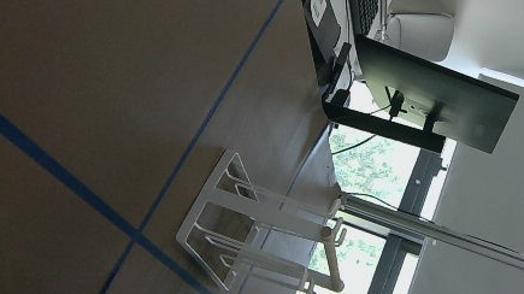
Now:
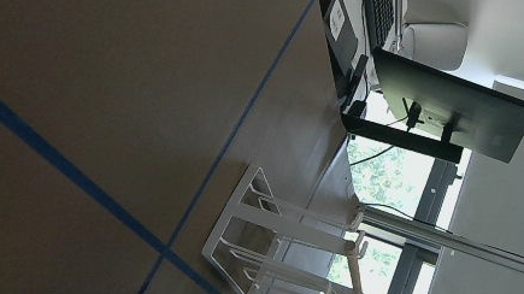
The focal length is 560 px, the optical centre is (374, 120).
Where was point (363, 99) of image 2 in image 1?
[346, 88]
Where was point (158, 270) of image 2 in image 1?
[129, 255]
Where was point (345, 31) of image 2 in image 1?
[326, 18]
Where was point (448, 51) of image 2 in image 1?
[434, 42]
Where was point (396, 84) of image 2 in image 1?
[379, 73]
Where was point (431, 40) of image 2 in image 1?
[417, 30]
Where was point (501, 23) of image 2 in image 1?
[487, 15]
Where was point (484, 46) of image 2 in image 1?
[470, 37]
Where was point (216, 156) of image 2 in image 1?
[190, 140]
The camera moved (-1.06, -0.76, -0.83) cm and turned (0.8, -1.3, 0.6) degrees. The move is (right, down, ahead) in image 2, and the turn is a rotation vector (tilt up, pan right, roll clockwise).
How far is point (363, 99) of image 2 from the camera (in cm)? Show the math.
Match in image 1: (346, 88)
Lens distortion: small
With the camera's turn undone = (346, 88) rotated by (-0.8, 1.3, -0.6) degrees = (358, 96)
Disparity in x = 358 - 363 = -5 px, too small to triangulate
Depth: about 159.2 cm
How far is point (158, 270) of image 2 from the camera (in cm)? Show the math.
Match in image 1: (129, 255)
Lens distortion: small
With the camera's turn undone = (129, 255) rotated by (-0.8, 1.3, -0.6) degrees = (145, 264)
Disparity in x = 145 - 158 = -13 px
Pixels from centre = 145 - 374 = -229 px
Depth = (focal length * move right - pixels from centre * move ahead) / disparity = (560 * (-1.06) - (-229) * (-0.83)) / (-13) = (-593.6 - 190.07) / (-13) = -783.67 / (-13) = 60.3 cm
